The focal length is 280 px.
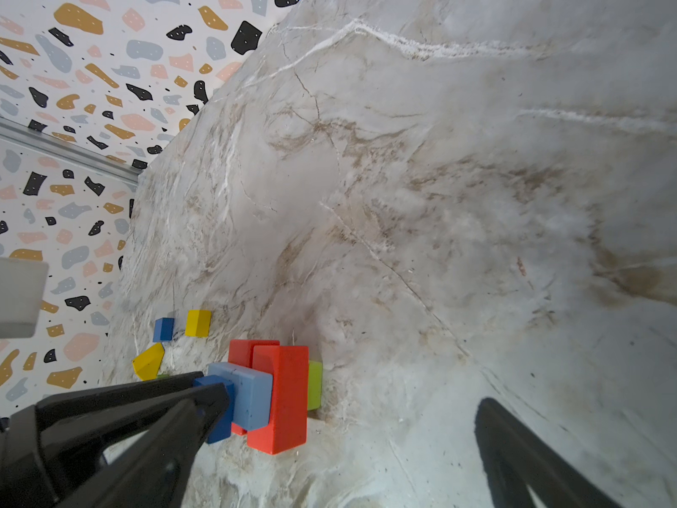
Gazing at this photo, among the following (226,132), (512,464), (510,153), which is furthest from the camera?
(226,132)

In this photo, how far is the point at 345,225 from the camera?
0.772 ft

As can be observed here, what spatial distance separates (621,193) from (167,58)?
2.036 feet

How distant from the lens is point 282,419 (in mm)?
185

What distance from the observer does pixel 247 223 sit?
337mm

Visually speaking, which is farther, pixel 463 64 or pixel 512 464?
pixel 463 64

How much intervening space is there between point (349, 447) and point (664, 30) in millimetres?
267

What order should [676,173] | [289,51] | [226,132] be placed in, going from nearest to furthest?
[676,173]
[289,51]
[226,132]

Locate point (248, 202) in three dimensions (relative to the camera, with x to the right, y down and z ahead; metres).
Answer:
(-0.109, -0.059, 0.346)

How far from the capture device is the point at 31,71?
1.645ft

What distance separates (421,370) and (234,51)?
53.7cm

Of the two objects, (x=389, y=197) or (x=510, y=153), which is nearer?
(x=510, y=153)

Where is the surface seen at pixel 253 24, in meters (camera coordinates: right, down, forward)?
(-0.131, -0.330, 0.434)

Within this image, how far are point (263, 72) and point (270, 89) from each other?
4.7 cm

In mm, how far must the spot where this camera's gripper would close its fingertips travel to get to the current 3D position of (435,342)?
95

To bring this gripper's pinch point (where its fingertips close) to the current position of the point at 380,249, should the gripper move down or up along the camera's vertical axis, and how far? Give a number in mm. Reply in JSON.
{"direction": "up", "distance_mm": 53}

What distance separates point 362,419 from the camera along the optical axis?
7.48 inches

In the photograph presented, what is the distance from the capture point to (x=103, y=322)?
69.1 centimetres

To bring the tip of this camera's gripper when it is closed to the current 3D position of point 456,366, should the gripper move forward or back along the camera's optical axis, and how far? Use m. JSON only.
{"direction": "forward", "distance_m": 0.065}

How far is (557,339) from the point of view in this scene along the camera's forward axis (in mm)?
134

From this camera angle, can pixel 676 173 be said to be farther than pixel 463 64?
No

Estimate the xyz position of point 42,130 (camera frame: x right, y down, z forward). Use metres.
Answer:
(-0.658, -0.258, 0.629)

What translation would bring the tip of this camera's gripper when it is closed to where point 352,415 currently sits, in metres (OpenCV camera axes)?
(0.011, 0.054, 0.100)

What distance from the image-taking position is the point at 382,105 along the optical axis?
0.771ft

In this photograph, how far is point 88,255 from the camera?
0.69m

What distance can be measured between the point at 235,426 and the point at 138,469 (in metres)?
0.15

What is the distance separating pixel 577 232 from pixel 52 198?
940 millimetres
